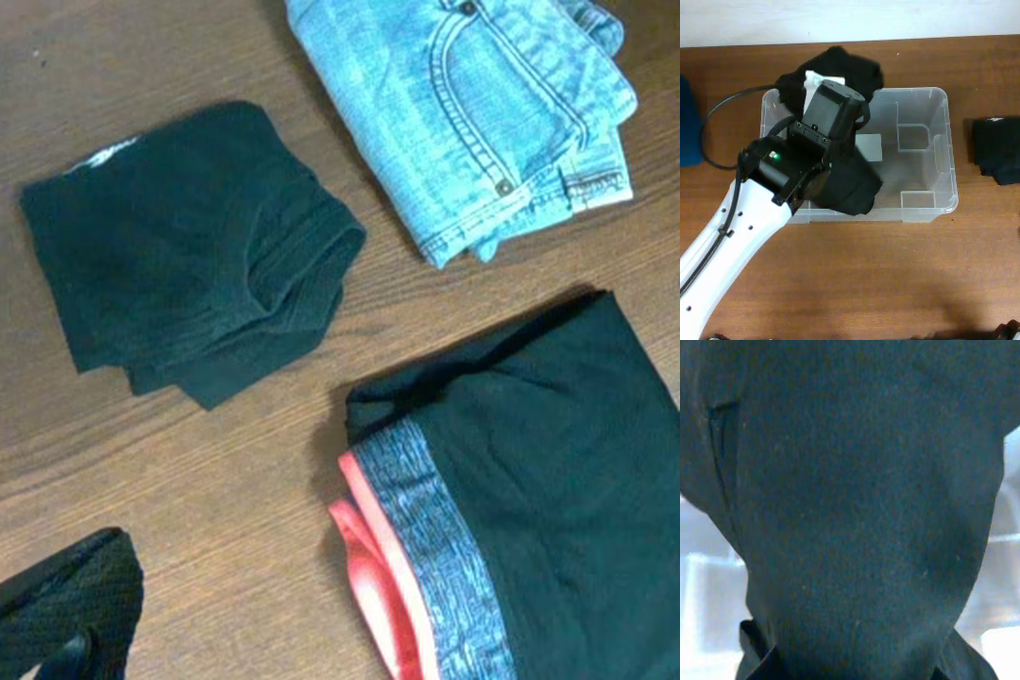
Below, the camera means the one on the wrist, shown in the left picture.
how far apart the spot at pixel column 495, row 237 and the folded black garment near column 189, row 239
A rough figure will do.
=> approximately 171 millimeters
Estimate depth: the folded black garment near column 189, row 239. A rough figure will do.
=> approximately 353 millimeters
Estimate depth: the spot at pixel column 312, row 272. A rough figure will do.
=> approximately 351 millimeters
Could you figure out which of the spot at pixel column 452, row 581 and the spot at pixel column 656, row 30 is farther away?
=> the spot at pixel column 656, row 30
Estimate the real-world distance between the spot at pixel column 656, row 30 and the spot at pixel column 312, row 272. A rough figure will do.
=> approximately 283 millimeters
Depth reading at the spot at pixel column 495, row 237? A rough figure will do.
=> approximately 342 millimeters
